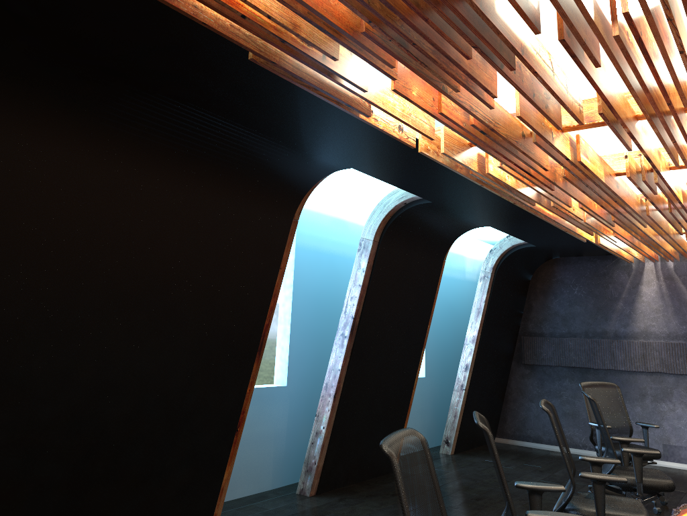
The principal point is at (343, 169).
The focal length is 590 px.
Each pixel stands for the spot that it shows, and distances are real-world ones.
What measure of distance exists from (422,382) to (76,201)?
6938 millimetres

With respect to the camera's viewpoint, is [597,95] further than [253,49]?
Yes

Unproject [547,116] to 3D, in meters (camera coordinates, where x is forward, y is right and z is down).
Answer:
(3.42, 1.19, -0.31)

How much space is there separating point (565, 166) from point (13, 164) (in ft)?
12.3

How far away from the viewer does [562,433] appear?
452cm

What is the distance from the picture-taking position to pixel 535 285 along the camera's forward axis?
33.4ft

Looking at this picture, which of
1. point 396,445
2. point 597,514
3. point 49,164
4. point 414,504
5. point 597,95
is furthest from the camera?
point 597,514

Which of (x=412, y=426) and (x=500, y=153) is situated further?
(x=412, y=426)

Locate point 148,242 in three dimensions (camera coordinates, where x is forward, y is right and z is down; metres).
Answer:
(4.23, -1.40, 0.53)

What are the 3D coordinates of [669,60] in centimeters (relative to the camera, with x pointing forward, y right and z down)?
(270, 150, -50)

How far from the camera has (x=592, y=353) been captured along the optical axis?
938 cm

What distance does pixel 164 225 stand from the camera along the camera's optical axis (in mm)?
4314

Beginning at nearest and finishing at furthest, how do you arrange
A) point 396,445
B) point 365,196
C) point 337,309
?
point 396,445, point 337,309, point 365,196

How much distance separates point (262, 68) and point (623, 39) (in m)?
1.81

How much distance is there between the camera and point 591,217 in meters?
6.54

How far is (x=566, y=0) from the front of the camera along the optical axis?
94.0 inches

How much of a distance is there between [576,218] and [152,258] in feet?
14.3

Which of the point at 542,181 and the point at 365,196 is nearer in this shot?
the point at 542,181

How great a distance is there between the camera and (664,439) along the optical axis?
8567 millimetres

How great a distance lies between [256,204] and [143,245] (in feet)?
3.52

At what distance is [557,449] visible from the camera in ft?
30.7

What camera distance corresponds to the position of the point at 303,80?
3.09 metres

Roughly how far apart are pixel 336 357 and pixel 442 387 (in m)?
4.10
